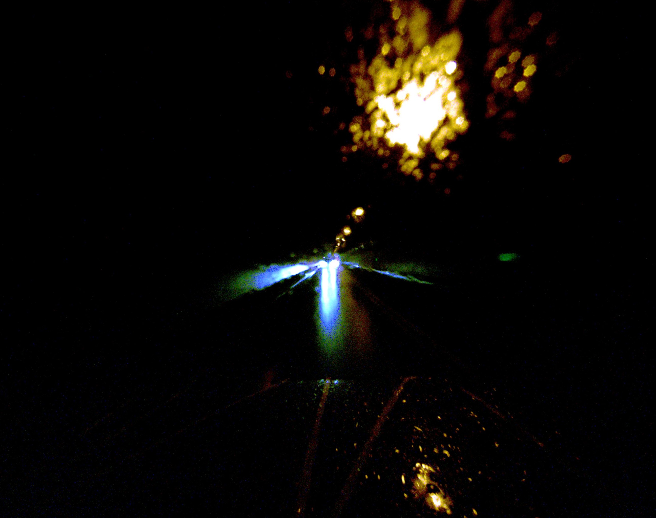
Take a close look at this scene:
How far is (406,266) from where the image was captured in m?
20.6

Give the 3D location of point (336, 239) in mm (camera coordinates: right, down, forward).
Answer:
(1222, -3702, 38823)

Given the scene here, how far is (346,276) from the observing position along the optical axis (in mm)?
23173

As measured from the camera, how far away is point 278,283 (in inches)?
578

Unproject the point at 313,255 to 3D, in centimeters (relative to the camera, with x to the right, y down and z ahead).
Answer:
(-328, -132, 4911)

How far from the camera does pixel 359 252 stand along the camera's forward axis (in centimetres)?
5507

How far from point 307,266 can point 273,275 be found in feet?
63.2

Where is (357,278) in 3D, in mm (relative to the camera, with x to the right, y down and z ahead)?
(2538, 1472, 20686)

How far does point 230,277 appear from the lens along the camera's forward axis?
803 cm

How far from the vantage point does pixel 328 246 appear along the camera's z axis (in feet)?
217

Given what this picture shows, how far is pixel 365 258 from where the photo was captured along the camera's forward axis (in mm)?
45041

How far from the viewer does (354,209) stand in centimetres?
1523

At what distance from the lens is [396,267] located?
78.8 feet

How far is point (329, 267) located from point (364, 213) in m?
23.9
